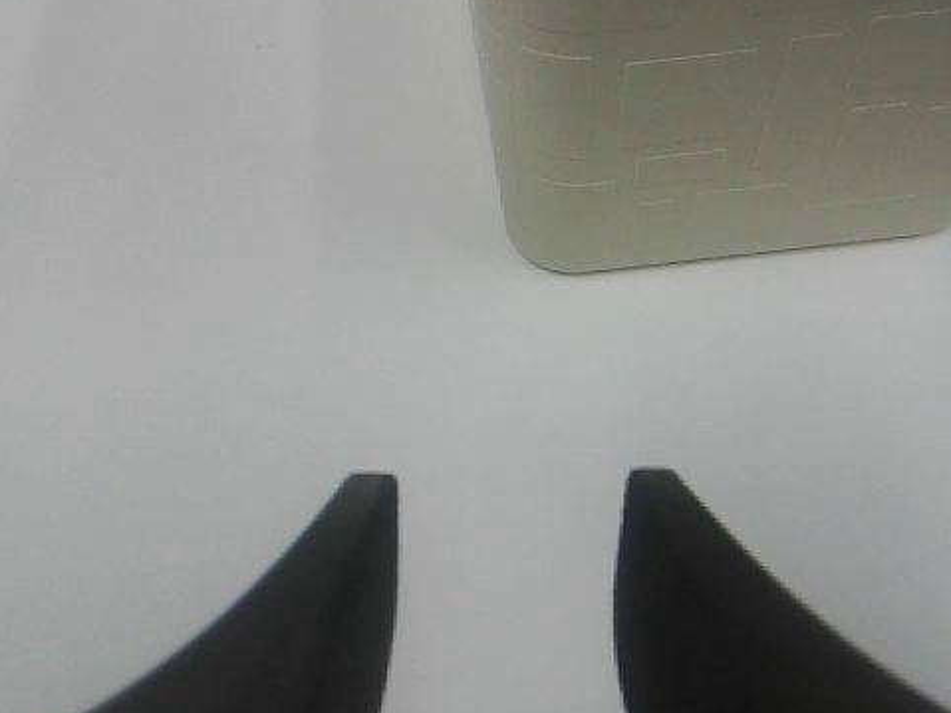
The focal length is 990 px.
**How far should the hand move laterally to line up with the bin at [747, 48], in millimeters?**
Laterally, the bin at [747, 48] lies away from the gripper tips by 86 millimeters right.

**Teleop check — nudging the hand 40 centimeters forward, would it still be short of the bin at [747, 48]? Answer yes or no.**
no

